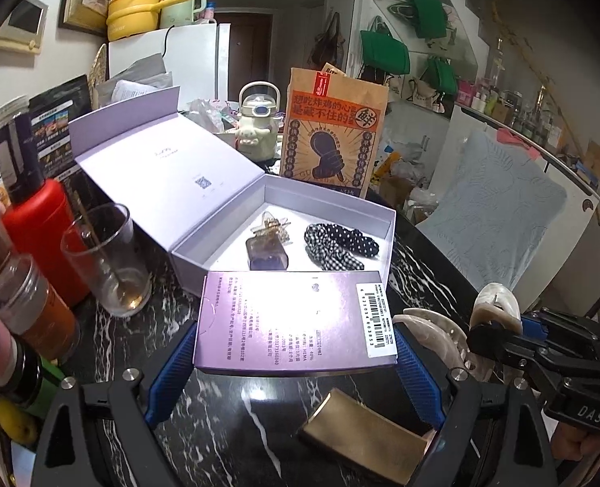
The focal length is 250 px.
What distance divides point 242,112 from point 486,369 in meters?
0.599

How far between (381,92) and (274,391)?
15.78 inches

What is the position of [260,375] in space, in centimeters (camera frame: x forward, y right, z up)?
(9.3, -1.6, -5.6)

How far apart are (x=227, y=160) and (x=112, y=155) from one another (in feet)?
0.596

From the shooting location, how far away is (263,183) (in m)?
0.400

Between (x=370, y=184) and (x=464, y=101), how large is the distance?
3.630 ft

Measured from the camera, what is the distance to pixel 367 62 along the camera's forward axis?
1477mm

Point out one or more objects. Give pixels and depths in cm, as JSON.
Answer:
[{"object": "gold case", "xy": [362, 440], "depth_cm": 13.3}, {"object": "purple carton", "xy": [294, 324], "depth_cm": 10.3}, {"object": "table", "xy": [221, 432], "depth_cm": 15.7}, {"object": "open lavender box", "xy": [223, 245], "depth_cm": 33.3}]

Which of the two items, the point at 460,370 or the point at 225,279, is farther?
the point at 225,279

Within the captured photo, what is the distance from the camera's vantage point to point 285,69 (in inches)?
105.48

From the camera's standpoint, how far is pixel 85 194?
0.262 meters

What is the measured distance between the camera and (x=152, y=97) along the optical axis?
0.302m

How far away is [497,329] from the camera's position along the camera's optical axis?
0.094 m

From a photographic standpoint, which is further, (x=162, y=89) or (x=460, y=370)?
(x=162, y=89)

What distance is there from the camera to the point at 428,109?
1.804 metres

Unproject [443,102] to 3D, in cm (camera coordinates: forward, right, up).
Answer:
(194.7, 149.5, 147.9)

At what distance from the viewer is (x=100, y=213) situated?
8.31 inches

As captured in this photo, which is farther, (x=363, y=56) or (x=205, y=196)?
(x=363, y=56)
